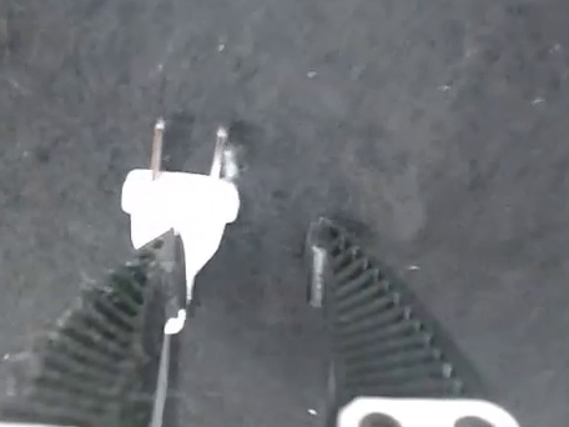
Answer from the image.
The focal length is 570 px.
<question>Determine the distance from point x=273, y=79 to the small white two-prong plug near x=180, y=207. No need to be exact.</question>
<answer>3 cm</answer>
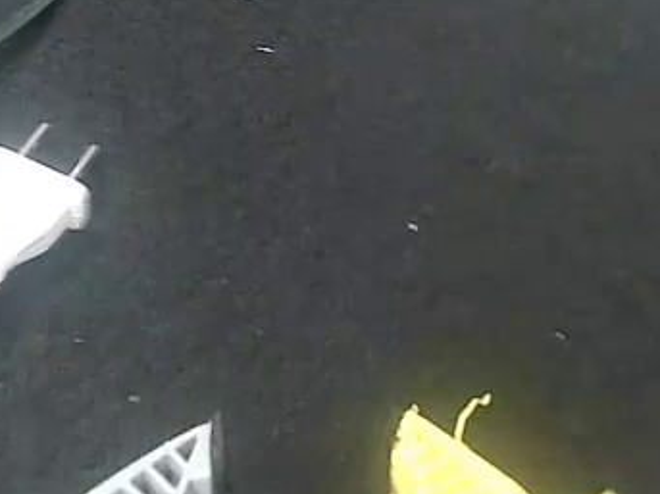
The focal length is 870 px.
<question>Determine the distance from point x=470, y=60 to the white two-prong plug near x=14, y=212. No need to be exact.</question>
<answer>14 cm</answer>
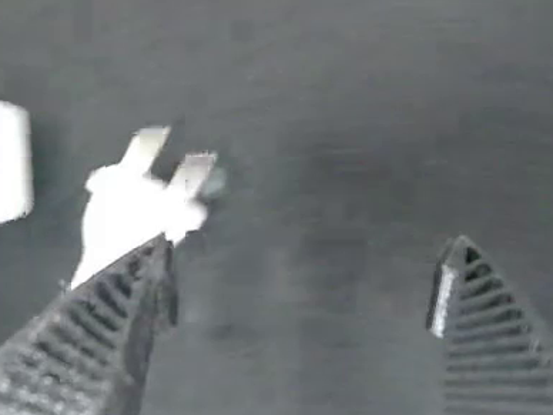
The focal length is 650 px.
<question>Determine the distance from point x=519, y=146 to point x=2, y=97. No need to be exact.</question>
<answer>13 cm</answer>
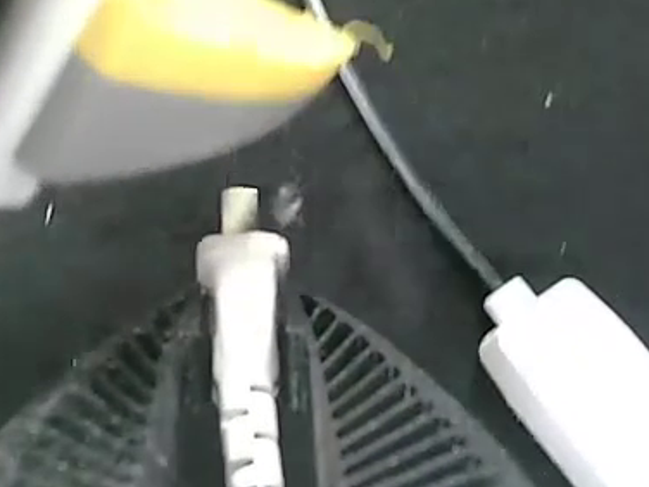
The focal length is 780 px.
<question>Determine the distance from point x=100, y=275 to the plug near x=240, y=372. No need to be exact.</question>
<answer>8 cm</answer>
